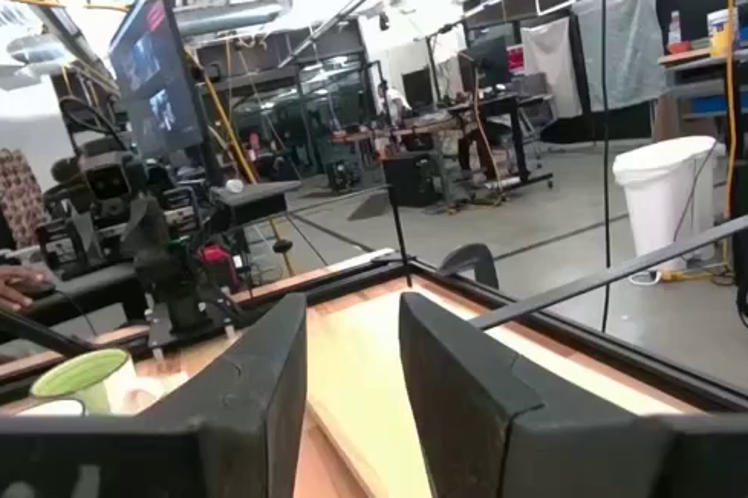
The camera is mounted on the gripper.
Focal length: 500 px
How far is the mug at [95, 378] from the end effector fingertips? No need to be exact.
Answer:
About 17 inches
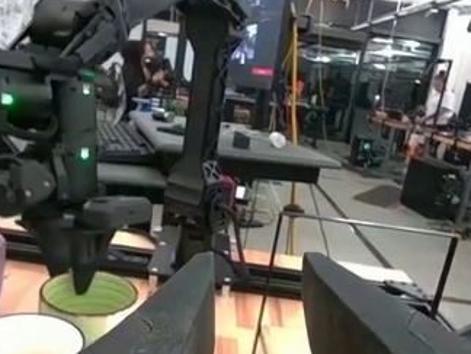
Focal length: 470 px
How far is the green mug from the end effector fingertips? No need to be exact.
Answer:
About 13 inches
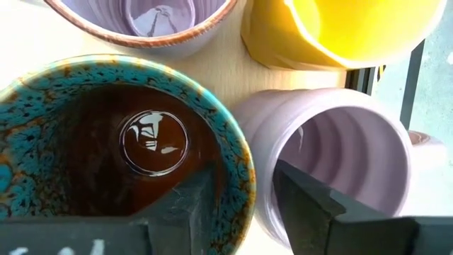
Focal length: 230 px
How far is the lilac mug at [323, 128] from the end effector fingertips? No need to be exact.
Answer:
About 3 inches
